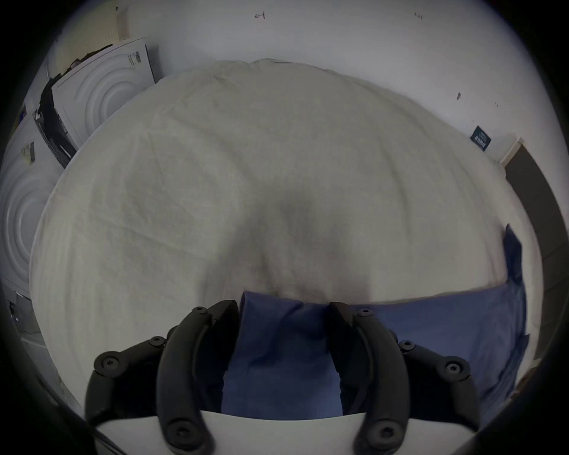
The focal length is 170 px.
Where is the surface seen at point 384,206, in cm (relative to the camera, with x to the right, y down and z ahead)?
(9.5, -2.1, 14.2)

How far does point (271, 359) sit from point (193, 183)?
0.16 meters

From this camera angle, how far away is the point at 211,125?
184 millimetres

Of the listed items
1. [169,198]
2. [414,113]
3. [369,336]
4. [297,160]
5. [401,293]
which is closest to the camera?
[369,336]

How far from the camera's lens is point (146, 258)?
0.11 m

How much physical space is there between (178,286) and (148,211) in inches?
3.16

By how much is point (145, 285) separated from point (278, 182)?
0.464 feet

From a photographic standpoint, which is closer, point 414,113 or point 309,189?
point 309,189

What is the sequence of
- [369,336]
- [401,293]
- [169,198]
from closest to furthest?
[369,336], [401,293], [169,198]

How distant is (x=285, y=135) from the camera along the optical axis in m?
0.18

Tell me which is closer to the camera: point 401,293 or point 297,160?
point 401,293

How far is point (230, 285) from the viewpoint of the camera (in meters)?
0.10

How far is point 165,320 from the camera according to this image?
89 mm

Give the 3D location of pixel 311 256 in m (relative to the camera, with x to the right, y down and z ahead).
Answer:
(0.019, 0.020, 0.116)

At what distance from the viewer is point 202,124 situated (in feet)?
0.61

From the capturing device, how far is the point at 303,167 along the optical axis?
15.4 cm

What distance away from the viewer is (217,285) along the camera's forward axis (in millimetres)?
103

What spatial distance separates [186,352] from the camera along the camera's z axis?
4.8 centimetres

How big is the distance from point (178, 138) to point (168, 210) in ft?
0.38

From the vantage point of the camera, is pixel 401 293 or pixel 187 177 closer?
pixel 401 293

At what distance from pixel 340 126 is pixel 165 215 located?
0.24 metres

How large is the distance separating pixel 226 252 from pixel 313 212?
0.07 meters

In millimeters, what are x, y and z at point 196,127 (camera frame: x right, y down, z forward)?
(-120, -137, 182)
